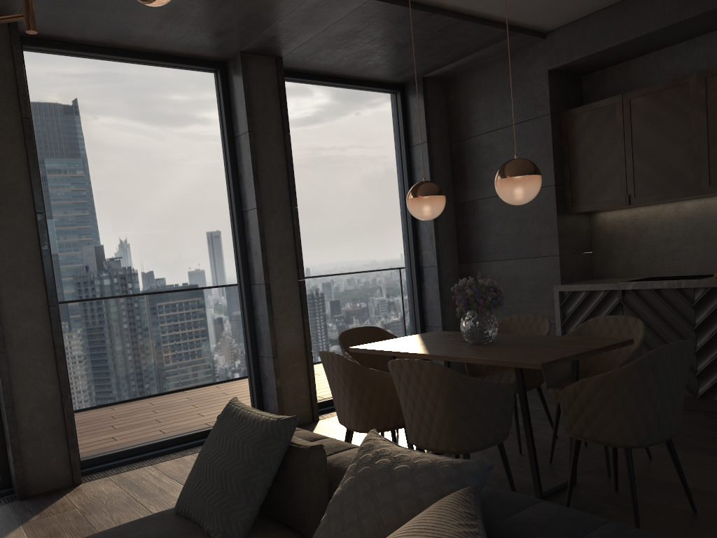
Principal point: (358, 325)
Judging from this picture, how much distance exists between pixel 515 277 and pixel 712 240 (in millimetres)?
1611

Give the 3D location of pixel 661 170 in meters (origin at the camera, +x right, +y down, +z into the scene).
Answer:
(2.30, -1.18, 4.69)

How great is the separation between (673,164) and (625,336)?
1.77m

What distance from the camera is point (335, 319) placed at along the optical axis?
572cm

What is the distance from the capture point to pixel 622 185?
4945 mm

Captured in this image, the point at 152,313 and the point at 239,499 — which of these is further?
the point at 152,313

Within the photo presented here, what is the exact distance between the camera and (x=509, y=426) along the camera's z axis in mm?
2940

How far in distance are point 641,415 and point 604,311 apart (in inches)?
100

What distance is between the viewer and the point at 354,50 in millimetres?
4996

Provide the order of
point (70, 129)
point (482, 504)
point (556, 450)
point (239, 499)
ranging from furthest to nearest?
1. point (70, 129)
2. point (556, 450)
3. point (239, 499)
4. point (482, 504)

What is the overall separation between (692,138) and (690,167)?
0.66ft

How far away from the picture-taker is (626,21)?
15.1ft

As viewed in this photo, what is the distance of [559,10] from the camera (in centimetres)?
470

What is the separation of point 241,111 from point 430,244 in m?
2.23

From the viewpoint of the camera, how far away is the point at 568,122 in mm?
5255

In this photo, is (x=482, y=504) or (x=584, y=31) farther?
(x=584, y=31)

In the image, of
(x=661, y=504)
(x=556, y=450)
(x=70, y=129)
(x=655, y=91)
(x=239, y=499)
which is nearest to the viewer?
(x=239, y=499)

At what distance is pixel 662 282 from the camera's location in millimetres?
4537

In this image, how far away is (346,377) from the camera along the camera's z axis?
3.24m

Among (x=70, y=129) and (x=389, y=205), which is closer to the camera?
(x=70, y=129)

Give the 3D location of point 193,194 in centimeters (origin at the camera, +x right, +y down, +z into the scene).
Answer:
(-130, -104, 488)

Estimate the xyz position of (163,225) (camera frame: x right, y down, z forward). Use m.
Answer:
(-1.50, -0.77, 4.75)

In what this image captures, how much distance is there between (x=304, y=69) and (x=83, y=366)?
121 inches
